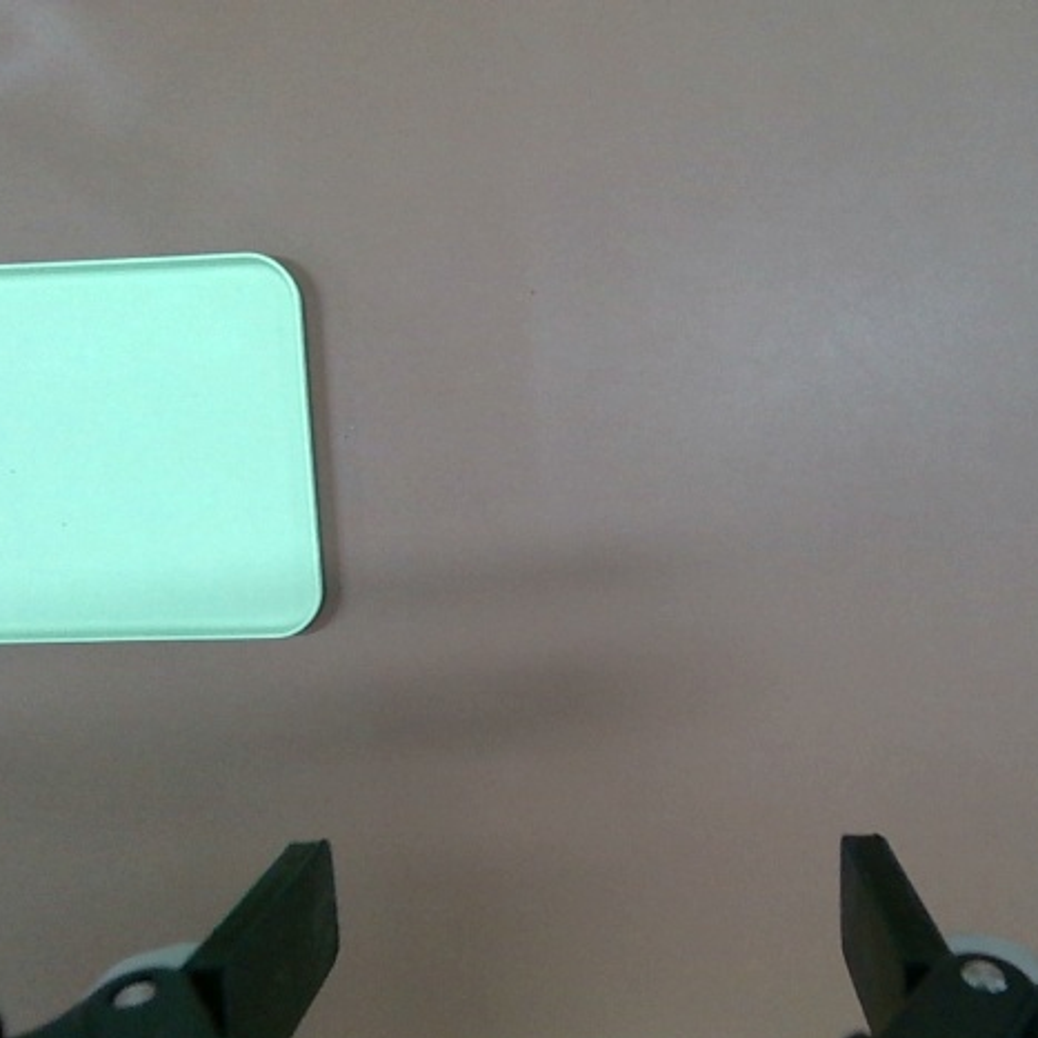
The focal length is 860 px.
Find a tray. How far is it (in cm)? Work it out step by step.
Location: (123, 465)
Edges: (118, 261), (126, 638)
Apparent size = sqrt((126 - 118)^2 + (638 - 261)^2) = 377 px
Real size ≈ 26.8 cm
Depth = focal length * real size / apparent size = 860 * 26.8 / 377 = 61.1 cm
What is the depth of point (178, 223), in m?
0.588
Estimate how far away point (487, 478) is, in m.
0.598
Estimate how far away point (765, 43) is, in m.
0.553
